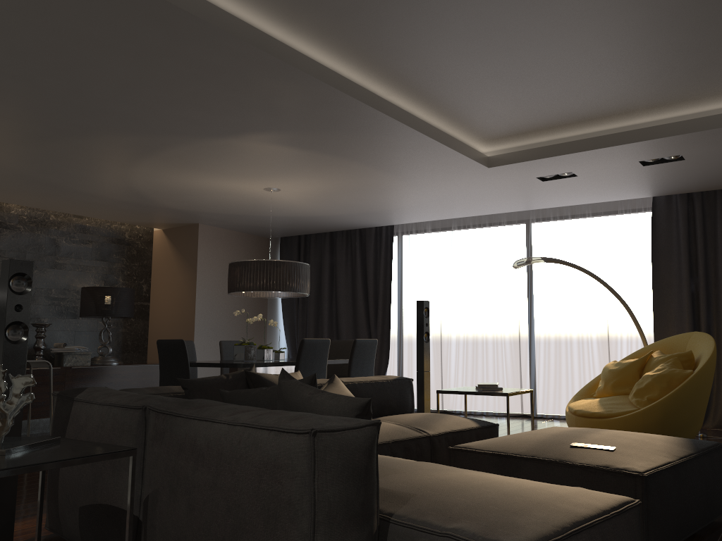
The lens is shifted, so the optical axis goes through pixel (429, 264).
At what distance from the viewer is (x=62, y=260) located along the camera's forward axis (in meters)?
7.55

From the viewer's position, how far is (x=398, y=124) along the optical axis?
4.51 metres

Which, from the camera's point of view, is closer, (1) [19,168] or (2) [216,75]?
(2) [216,75]

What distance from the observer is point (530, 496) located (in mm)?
2022

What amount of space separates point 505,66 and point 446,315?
4.75 meters

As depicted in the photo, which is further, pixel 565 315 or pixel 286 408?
pixel 565 315

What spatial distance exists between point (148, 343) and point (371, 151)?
5.09 m

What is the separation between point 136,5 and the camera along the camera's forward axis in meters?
2.92

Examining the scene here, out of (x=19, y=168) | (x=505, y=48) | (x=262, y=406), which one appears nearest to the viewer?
(x=262, y=406)

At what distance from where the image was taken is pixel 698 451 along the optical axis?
3034 mm

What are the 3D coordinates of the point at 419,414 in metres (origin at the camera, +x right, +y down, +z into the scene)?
(-0.07, 1.00, 4.13)

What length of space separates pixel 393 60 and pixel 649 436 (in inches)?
105

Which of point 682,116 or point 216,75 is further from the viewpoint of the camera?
point 682,116

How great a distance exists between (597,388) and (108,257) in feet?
20.6

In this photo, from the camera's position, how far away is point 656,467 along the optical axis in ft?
8.71

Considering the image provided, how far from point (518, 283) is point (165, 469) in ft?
20.0

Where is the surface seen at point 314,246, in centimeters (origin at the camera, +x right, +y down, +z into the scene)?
(-169, -27, 917)

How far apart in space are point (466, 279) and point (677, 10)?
5.23 metres

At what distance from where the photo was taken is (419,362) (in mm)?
5061

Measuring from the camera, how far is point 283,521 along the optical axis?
1728mm

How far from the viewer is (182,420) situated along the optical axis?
87.3 inches

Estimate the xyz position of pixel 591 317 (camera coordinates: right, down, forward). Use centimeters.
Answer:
(195, 63, 742)

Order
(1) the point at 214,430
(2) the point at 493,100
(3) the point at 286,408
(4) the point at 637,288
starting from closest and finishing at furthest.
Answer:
(1) the point at 214,430 → (3) the point at 286,408 → (2) the point at 493,100 → (4) the point at 637,288
